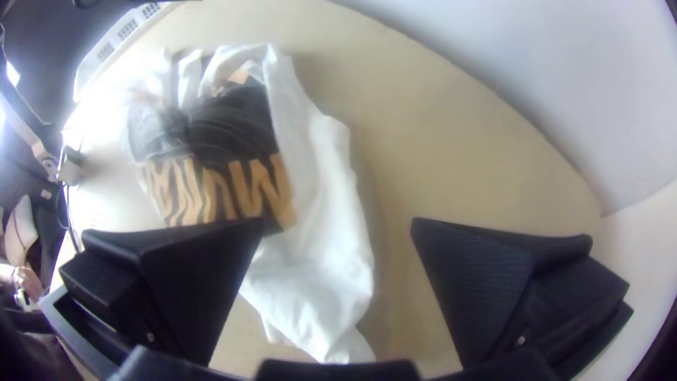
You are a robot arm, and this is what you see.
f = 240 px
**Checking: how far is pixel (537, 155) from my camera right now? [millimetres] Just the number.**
313

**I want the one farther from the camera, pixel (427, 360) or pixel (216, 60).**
pixel (216, 60)

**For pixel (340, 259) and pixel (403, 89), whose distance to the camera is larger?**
pixel (403, 89)

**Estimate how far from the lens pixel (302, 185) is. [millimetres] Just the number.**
296

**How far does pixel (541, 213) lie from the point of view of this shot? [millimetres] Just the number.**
275

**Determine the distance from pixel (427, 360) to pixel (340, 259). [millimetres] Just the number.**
180

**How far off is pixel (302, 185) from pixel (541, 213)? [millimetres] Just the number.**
367

